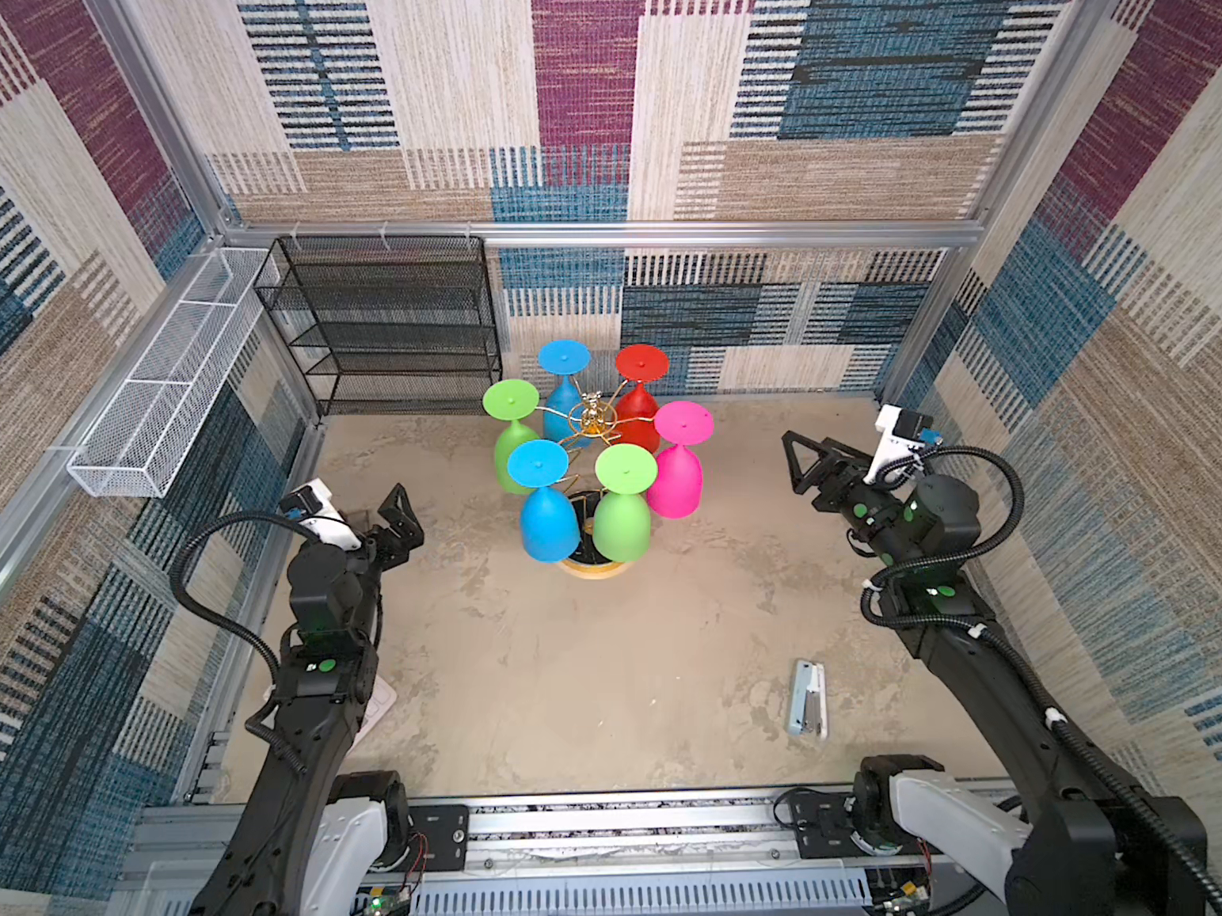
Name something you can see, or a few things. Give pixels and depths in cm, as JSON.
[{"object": "silver stapler", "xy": [808, 688], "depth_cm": 83.8}, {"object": "black wire shelf", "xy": [375, 325], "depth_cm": 111.3}]
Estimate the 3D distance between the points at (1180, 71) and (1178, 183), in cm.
11.8
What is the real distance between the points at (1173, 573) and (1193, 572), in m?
0.02
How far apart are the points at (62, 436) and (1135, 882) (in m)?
1.03
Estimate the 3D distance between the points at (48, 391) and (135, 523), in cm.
20.0
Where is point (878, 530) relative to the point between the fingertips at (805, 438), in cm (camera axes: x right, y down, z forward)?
4.3, 10.5, -10.2
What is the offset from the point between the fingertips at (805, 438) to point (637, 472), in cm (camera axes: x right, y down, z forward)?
-21.7, 4.3, -3.7
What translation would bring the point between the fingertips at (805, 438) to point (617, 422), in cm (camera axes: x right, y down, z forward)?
-23.8, -2.2, 3.2
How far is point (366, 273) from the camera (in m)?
1.03
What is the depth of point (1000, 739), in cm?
48.9
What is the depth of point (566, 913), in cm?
70.7
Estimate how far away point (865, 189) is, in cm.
93.3
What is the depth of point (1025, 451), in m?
0.90
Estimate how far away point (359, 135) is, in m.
0.85
